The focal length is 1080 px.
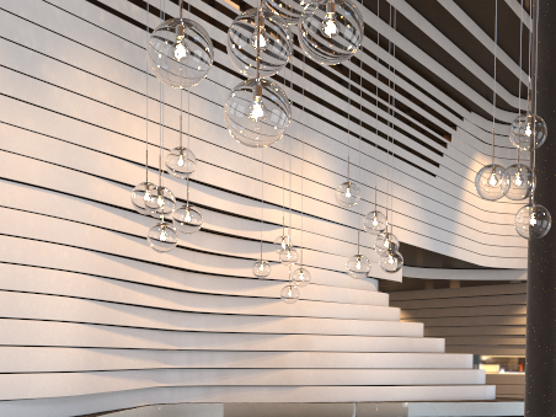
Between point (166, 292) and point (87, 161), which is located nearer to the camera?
point (87, 161)

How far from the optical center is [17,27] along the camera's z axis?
7.43 m

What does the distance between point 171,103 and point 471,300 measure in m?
12.2

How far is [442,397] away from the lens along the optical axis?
12.0 metres

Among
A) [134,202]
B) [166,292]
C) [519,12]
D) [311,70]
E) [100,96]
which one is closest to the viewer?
[134,202]

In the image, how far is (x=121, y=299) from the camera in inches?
340

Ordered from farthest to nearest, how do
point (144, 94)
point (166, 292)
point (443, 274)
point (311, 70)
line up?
point (443, 274) → point (311, 70) → point (166, 292) → point (144, 94)

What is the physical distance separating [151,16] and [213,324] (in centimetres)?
312

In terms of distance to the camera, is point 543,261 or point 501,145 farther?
point 501,145

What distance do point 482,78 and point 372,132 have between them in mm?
3682

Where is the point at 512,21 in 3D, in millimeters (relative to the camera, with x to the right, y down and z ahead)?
(3047, -2378, 14857)

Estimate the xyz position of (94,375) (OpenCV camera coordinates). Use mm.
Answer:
(-1420, 1274, 8267)

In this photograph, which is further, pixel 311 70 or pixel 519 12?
pixel 519 12

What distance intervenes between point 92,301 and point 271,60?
18.4ft

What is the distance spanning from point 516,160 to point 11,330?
12.8m

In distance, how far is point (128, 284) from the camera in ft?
28.9

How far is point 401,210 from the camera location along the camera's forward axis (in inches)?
562

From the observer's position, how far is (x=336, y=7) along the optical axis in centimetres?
281

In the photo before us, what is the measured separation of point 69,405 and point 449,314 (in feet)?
44.5

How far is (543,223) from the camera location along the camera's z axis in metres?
5.11

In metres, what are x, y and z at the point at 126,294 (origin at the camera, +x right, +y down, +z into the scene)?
(-1.22, 0.69, 8.76)

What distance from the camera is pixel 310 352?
1129 centimetres

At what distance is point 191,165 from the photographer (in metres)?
5.92
